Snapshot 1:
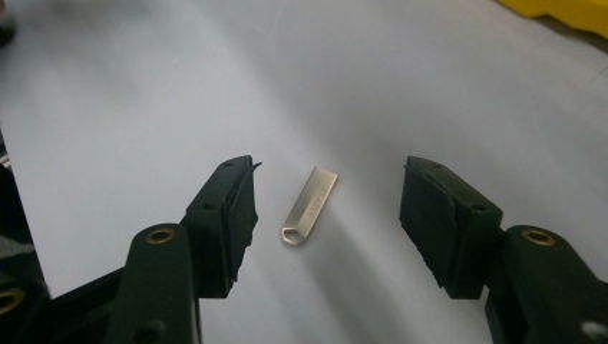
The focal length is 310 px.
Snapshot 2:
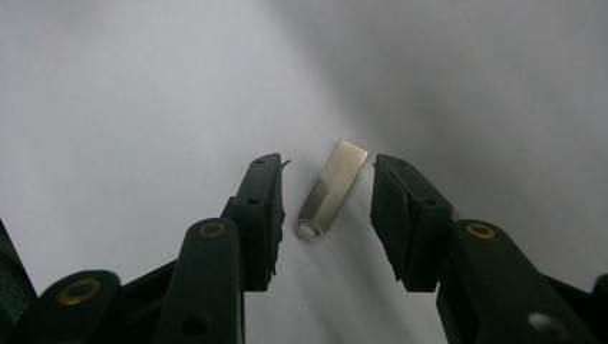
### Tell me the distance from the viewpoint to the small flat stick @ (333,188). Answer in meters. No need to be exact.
approximately 0.12 m

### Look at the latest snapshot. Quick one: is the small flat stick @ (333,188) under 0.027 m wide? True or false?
true

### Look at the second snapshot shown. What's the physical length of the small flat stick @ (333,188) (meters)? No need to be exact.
approximately 0.04 m

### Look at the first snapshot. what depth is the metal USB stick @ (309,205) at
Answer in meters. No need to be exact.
approximately 0.15 m

